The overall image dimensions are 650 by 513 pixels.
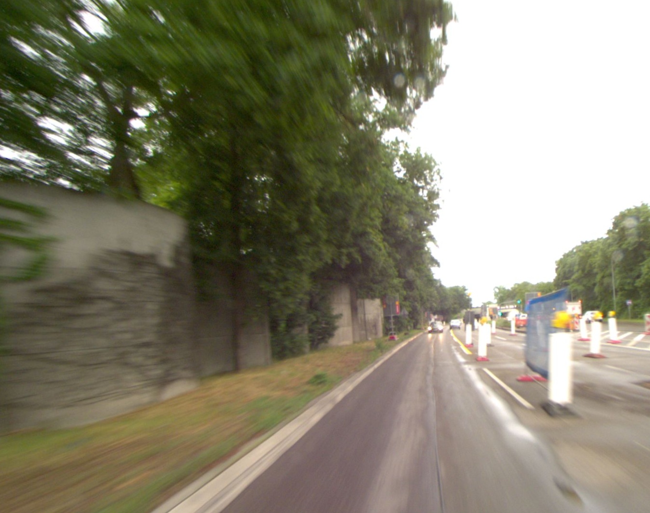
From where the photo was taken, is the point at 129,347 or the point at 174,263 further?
the point at 174,263

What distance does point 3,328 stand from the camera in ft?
28.8

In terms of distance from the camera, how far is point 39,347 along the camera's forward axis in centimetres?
888

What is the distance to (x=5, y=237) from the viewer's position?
906cm

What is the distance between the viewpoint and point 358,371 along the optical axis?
13.3 metres

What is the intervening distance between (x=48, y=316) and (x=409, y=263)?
3924 cm

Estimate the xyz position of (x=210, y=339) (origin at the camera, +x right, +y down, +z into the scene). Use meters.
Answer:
(-3.84, 3.02, 16.54)

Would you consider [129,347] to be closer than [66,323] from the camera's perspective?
No

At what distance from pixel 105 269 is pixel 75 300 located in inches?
31.4

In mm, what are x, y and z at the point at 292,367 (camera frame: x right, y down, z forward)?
(-963, 3737, 14781)

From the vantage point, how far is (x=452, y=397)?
8.64 metres

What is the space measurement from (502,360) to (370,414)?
9.71 m

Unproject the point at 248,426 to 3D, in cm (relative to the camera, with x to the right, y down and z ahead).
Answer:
(-106, 251, 654)

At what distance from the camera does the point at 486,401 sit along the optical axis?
7914 mm

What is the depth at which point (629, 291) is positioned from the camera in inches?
2036

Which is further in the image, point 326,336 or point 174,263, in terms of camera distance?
point 326,336

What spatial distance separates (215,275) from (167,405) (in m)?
7.71

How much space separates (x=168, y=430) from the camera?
7.20 meters

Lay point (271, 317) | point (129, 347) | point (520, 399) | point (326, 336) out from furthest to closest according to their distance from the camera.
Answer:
point (326, 336)
point (271, 317)
point (129, 347)
point (520, 399)

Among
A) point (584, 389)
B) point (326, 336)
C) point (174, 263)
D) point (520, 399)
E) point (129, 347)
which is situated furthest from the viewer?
point (326, 336)

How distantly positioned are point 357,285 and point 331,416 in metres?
21.0

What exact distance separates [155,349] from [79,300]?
1.67 m

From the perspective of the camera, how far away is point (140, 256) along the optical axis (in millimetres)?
10270
